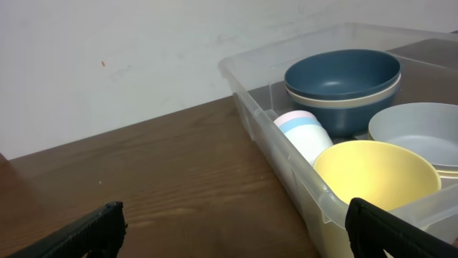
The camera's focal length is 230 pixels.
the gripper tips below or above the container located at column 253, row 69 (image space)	Below.
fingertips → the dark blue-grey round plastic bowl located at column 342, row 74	0.405 m.
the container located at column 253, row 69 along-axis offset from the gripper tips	0.385 m.
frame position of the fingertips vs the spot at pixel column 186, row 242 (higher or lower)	Higher.
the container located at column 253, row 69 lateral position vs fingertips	Right by 0.043 m.
